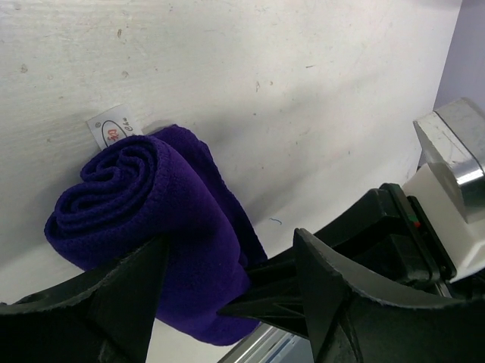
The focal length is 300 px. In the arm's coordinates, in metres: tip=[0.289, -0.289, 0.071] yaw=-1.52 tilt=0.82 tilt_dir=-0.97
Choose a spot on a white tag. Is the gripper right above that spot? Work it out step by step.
White tag: pixel (111, 126)
Spot straight below the gripper: (218, 224)
Error right in the picture ≈ -0.028 m
Error up in the picture ≈ 0.047 m
Picture right, in the arm's axes = (cos(yaw), sin(yaw)) = (cos(-1.52), sin(-1.52)) = (0.051, -0.999)
Picture up, in the arm's axes = (-sin(yaw), cos(yaw)) = (0.999, 0.051)
Move = error right × picture right + error up × picture up = -0.028 × (0.051, -0.999) + 0.047 × (0.999, 0.051) = (0.046, 0.030) m
Target = tip + move = (0.289, -0.289) + (0.046, 0.030) = (0.335, -0.259) m
Length of the move = √(0.046² + 0.030²) = 0.055 m
Lined up (within 0.02 m)? 0.055 ≥ 0.02, so no
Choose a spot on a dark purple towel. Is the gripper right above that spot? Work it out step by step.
Dark purple towel: pixel (155, 184)
Spot straight below the gripper: (218, 224)
Error right in the picture ≈ -0.030 m
Error up in the picture ≈ 0.032 m
Picture right, in the arm's axes = (cos(yaw), sin(yaw)) = (cos(-1.52), sin(-1.52)) = (0.051, -0.999)
Picture up, in the arm's axes = (-sin(yaw), cos(yaw)) = (0.999, 0.051)
Move = error right × picture right + error up × picture up = -0.030 × (0.051, -0.999) + 0.032 × (0.999, 0.051) = (0.030, 0.032) m
Target = tip + move = (0.289, -0.289) + (0.030, 0.032) = (0.319, -0.257) m
Length of the move = √(0.030² + 0.032²) = 0.044 m
Lined up (within 0.02 m)? 0.044 ≥ 0.02, so no
